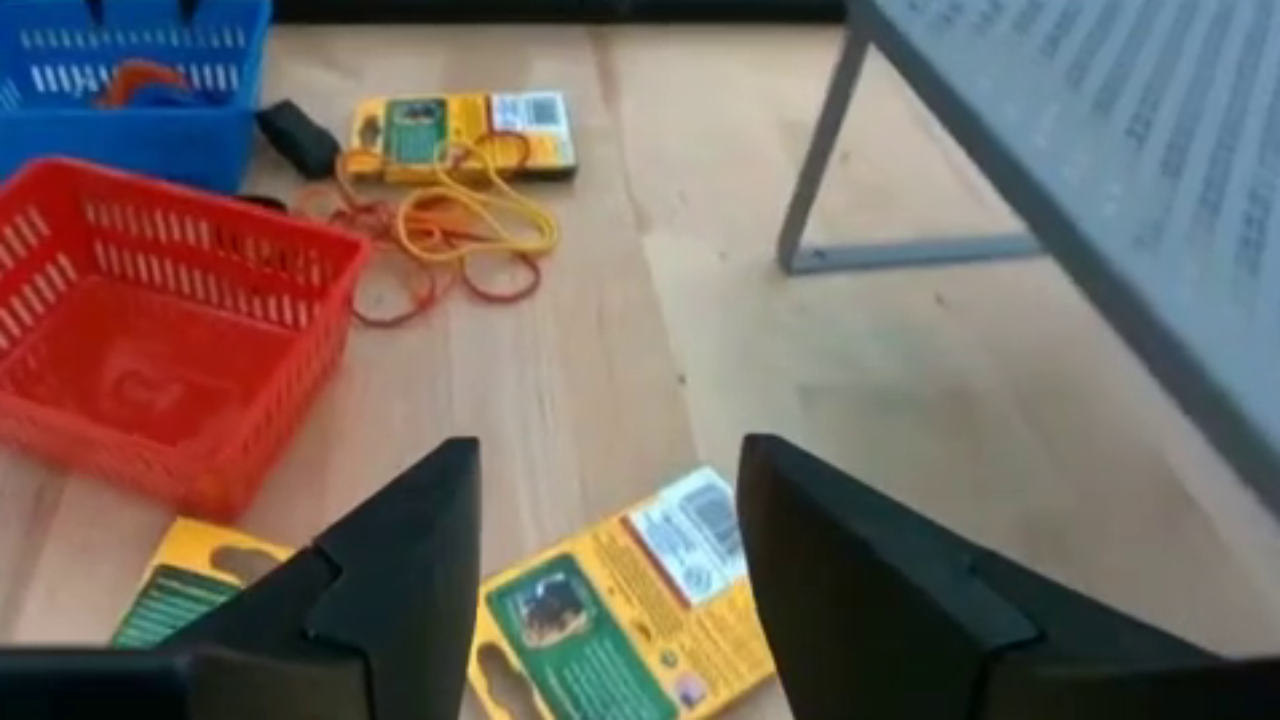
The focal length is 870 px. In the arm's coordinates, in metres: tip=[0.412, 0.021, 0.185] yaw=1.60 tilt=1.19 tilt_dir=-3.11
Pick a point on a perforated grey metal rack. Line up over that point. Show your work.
Perforated grey metal rack: at (1152, 100)
Where the gripper would land: below the picture
Offset right in the picture: about 0.187 m
Offset up in the picture: about 0.180 m
Picture right, in the arm's axes = (cos(yaw), sin(yaw)) = (cos(1.60), sin(1.60)) = (-0.029, 1.000)
Picture up, in the arm's axes = (-sin(yaw), cos(yaw)) = (-1.000, -0.029)
Move = offset right * picture right + offset up * picture up = 0.187 * (-0.029, 1.000) + 0.180 * (-1.000, -0.029) = (-0.185, 0.182) m
New position = tip + move = (0.412, 0.021) + (-0.185, 0.182) = (0.227, 0.203) m
Length of the move = sqrt((-0.185)^2 + 0.182^2) = 0.260 m
Lined up already (within 0.02 m)? 0.260 >= 0.02, so no
